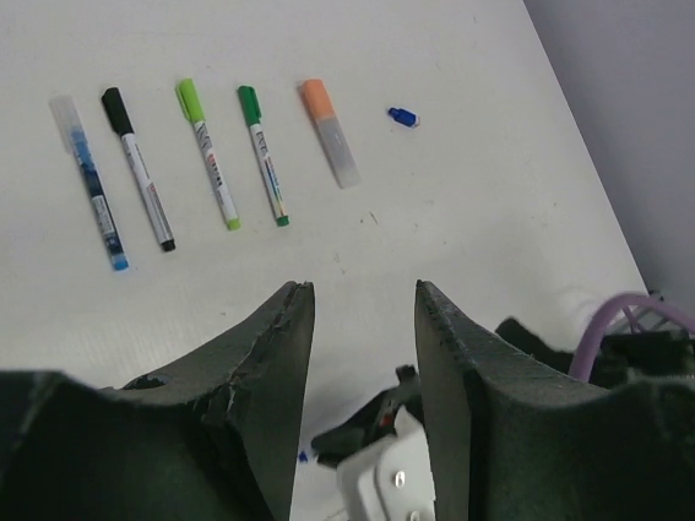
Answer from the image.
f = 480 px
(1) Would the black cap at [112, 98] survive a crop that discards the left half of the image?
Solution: no
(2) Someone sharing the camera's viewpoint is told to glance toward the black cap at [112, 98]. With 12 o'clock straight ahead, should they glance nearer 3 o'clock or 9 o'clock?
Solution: 9 o'clock
